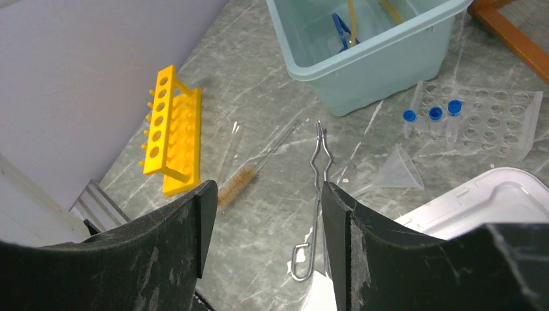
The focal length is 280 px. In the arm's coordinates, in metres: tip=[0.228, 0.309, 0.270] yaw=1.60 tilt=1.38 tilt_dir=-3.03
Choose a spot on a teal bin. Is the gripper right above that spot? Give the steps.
Teal bin: pixel (353, 77)
Spot straight below the gripper: (358, 257)
Error right in the image: about 0.040 m
Error up in the image: about 0.195 m
Image right, in the arm's axes = (cos(yaw), sin(yaw)) = (cos(1.60), sin(1.60)) = (-0.029, 1.000)
Image up, in the arm's axes = (-sin(yaw), cos(yaw)) = (-1.000, -0.029)
Move = error right * image right + error up * image up = 0.040 * (-0.029, 1.000) + 0.195 * (-1.000, -0.029) = (-0.196, 0.034) m
Target = tip + move = (0.228, 0.309) + (-0.196, 0.034) = (0.032, 0.343) m
Length of the move = sqrt((-0.196)^2 + 0.034^2) = 0.199 m
Lined up (within 0.02 m)? 0.199 >= 0.02, so no
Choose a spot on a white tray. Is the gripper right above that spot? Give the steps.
White tray: pixel (504, 197)
Spot straight below the gripper: (358, 257)
Error right in the image: about 0.170 m
Error up in the image: about 0.050 m
Image right, in the arm's axes = (cos(yaw), sin(yaw)) = (cos(1.60), sin(1.60)) = (-0.029, 1.000)
Image up, in the arm's axes = (-sin(yaw), cos(yaw)) = (-1.000, -0.029)
Move = error right * image right + error up * image up = 0.170 * (-0.029, 1.000) + 0.050 * (-1.000, -0.029) = (-0.055, 0.169) m
Target = tip + move = (0.228, 0.309) + (-0.055, 0.169) = (0.173, 0.478) m
Length of the move = sqrt((-0.055)^2 + 0.169^2) = 0.178 m
Lined up (within 0.02 m)? 0.178 >= 0.02, so no
